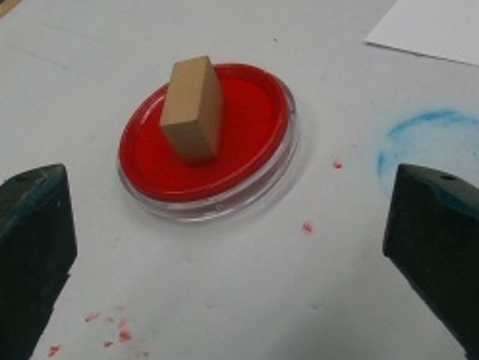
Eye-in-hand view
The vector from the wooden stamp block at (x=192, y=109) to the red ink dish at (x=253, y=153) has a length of 2.9 centimeters.
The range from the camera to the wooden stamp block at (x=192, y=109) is 15.0 centimeters.
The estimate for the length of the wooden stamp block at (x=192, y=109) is 4.1 centimeters.
